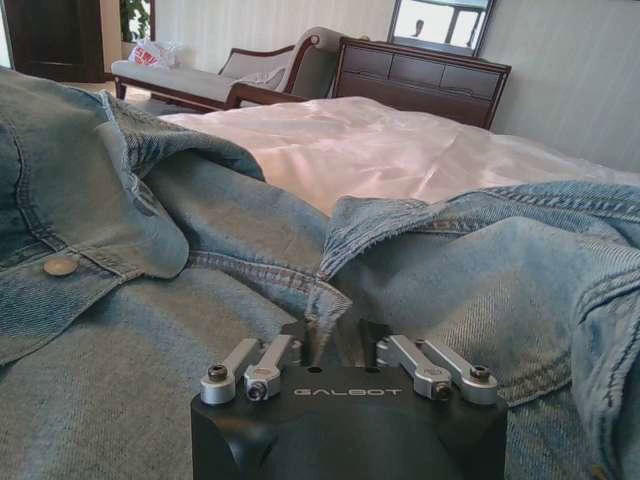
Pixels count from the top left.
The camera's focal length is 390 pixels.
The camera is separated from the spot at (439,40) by 2.94 m.
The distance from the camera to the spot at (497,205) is 0.25 m.
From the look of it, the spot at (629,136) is 2.72 m from the camera.
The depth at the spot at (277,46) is 3.43 m.
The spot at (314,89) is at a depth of 3.06 m.
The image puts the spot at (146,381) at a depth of 0.19 m.
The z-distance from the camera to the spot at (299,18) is 3.28 m.
